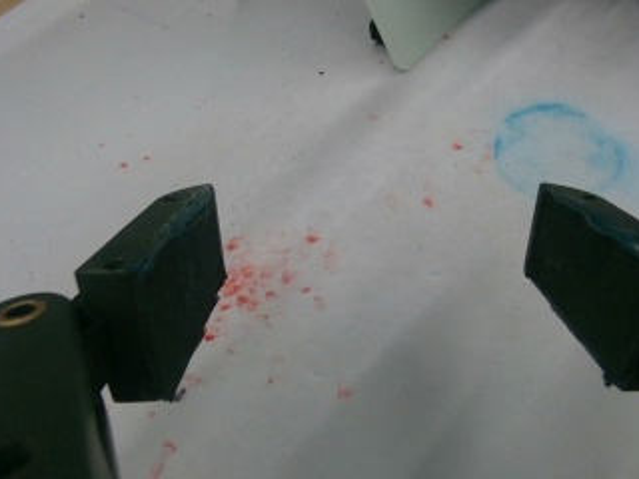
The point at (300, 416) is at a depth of 0.135 m.
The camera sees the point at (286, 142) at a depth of 0.200 m.
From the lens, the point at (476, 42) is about 0.202 m away.
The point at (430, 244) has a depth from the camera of 0.154 m.
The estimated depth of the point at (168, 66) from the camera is 0.256 m.
